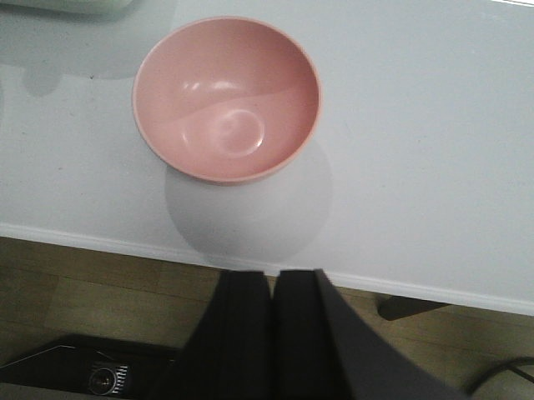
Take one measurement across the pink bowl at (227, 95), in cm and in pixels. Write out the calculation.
True span: about 13.4 cm
Opposite edges: (133, 100), (319, 100)
Apparent span = 319 - 133 = 186 px
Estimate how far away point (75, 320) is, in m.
1.021
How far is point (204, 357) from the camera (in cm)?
7.5
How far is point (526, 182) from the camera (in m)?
0.348
